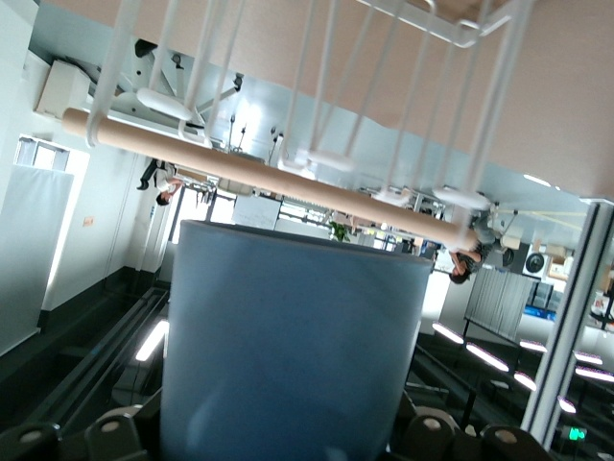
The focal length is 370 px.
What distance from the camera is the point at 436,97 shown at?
44.1 centimetres

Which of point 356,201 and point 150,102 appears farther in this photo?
point 356,201

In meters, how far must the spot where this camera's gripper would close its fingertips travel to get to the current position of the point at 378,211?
0.11

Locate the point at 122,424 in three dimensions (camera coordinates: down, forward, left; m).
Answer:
(0.054, 0.105, 0.054)

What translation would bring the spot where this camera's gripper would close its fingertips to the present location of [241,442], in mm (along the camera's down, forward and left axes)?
(-7, -65, 8)

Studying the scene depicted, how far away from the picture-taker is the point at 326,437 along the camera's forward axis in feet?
0.33

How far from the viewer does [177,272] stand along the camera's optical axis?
4.24 inches

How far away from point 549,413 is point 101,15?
102.0 cm

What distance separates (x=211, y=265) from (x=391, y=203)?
0.18 meters

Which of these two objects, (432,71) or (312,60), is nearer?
(432,71)

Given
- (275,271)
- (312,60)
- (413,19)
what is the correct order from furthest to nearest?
(312,60) > (413,19) > (275,271)

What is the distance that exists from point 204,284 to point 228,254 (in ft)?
0.04

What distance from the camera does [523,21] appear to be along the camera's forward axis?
23.7cm

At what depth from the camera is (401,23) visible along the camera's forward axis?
1.037 feet

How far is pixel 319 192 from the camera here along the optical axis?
0.719 ft

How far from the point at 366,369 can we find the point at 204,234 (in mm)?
57

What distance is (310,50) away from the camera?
41.3 centimetres

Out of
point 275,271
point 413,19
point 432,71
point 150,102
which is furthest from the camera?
point 432,71

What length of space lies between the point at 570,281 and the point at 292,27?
0.69m

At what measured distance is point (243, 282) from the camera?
94mm

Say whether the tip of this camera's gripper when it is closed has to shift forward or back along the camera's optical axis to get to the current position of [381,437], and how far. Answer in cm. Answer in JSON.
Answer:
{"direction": "back", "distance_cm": 5.4}

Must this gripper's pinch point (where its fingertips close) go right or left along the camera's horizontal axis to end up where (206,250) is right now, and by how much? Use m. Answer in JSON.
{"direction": "left", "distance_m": 0.017}

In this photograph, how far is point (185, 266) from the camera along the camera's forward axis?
10.4 centimetres

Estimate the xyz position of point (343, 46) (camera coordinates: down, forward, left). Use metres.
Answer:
(-0.194, 0.381, -0.035)

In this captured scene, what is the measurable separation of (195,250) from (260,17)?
349 millimetres

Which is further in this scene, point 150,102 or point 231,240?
point 150,102

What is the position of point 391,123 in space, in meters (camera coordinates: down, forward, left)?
(-0.176, 0.587, -0.129)
